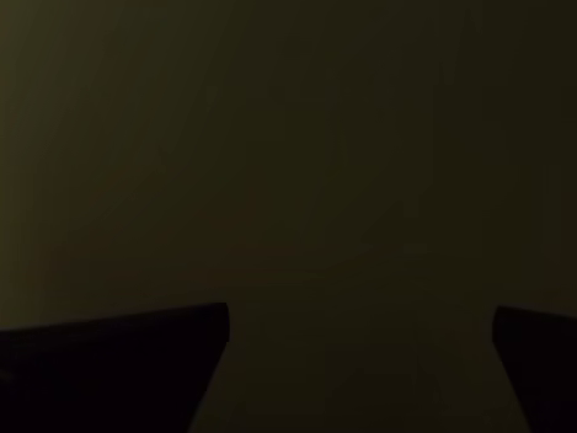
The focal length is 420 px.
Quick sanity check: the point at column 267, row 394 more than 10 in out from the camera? Yes.
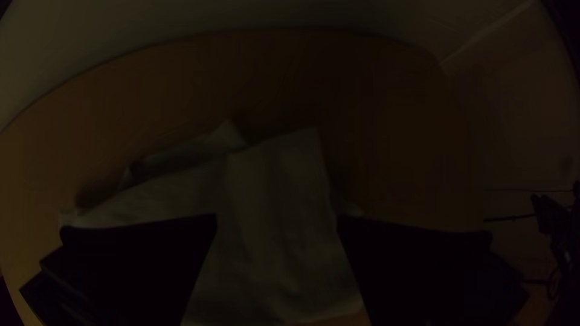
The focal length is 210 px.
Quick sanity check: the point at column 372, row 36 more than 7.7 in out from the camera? Yes.
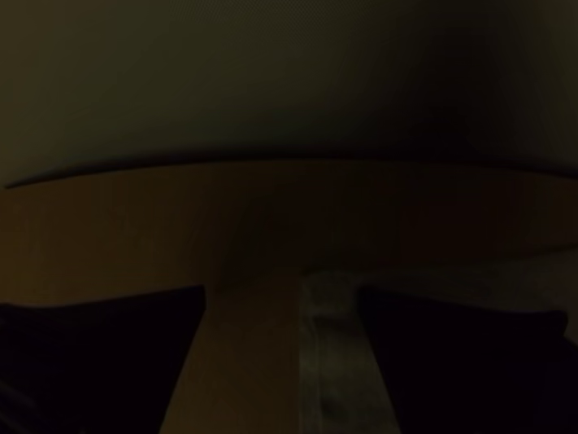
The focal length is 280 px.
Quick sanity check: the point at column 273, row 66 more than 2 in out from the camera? Yes.
